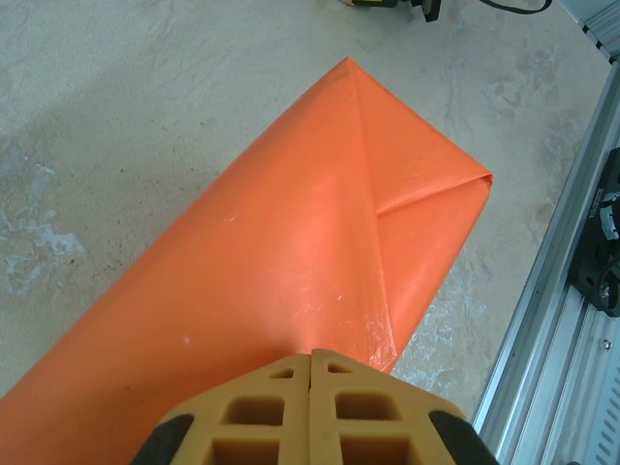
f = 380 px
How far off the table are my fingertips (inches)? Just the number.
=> 6.0
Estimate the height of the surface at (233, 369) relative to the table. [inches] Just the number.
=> 6.1
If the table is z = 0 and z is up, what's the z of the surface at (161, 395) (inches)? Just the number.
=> 6.0
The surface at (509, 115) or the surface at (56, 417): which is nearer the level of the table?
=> surface at (509, 115)
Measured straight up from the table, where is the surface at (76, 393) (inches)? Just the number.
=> 5.9
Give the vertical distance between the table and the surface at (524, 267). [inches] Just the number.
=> 0.0
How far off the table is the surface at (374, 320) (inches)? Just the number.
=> 6.0
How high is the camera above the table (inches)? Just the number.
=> 9.6
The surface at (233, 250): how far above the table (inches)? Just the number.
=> 6.1
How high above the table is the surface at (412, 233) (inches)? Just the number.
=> 6.0
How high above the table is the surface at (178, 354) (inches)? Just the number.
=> 6.0
